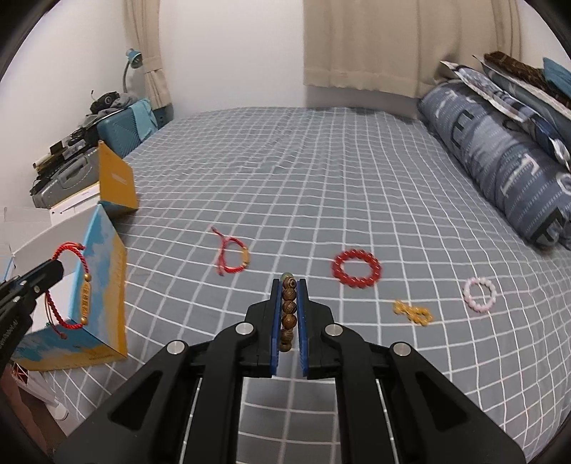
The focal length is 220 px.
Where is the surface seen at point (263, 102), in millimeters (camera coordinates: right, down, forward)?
(-150, -688, 1018)

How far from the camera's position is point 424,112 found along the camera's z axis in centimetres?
80.0

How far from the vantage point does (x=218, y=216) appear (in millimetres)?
434

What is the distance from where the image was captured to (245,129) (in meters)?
0.866

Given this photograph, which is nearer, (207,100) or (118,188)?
(118,188)

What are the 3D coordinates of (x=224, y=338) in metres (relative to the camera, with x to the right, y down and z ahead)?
(-0.024, 0.037, 0.068)

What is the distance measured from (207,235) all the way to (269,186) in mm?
208

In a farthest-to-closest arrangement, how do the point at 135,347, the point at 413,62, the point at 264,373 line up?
the point at 413,62, the point at 135,347, the point at 264,373

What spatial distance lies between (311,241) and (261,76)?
1.001m

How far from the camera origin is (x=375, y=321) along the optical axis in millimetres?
249

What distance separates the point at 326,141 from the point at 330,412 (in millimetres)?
789

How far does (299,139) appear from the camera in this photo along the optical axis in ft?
2.568

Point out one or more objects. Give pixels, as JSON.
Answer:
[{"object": "pink bead bracelet", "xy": [480, 294]}, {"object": "red bead bracelet", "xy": [357, 268]}, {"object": "brown wooden bead bracelet", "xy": [288, 307]}, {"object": "thin red cord bracelet", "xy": [232, 256]}]

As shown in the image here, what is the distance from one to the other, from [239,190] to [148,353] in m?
0.404

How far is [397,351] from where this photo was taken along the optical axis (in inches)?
2.38

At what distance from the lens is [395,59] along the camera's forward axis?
640mm

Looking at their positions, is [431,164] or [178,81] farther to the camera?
[178,81]

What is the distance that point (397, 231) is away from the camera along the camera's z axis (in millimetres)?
384
